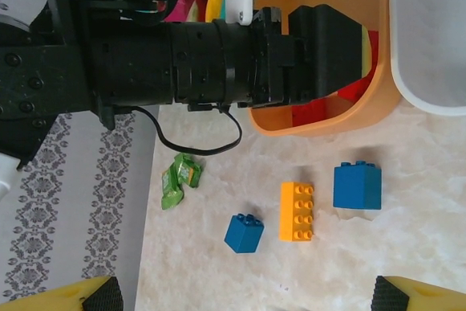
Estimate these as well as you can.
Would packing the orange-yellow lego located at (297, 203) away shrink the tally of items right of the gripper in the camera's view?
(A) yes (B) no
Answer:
(A)
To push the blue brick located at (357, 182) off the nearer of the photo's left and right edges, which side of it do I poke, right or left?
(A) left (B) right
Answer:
(A)
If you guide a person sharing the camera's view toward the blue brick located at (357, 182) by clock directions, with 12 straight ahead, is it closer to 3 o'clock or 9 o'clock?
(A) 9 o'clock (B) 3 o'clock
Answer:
(B)
